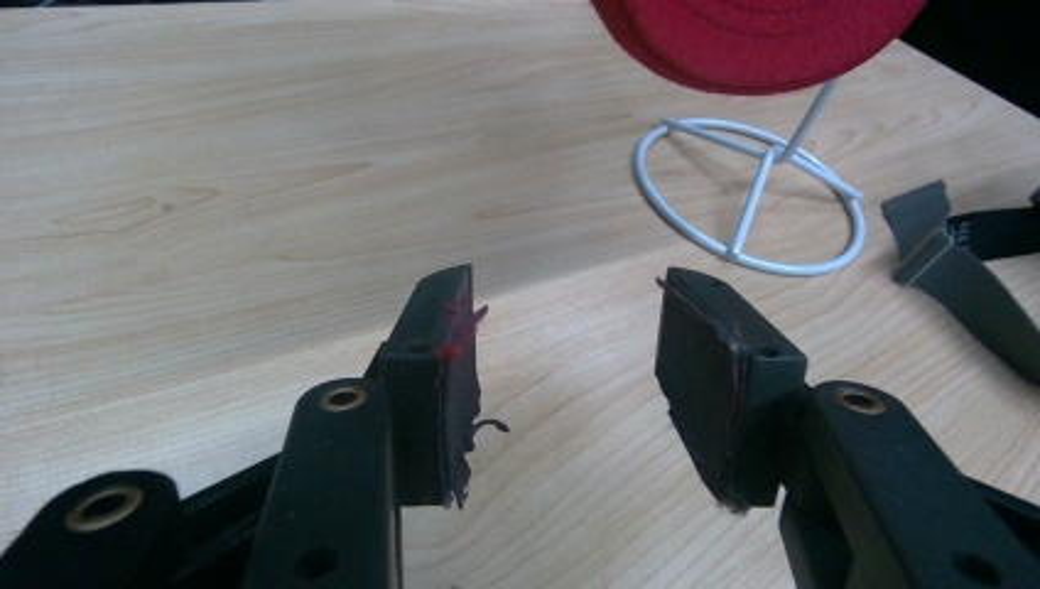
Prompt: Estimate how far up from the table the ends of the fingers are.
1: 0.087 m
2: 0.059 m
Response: 1

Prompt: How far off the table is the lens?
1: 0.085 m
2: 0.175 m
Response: 2

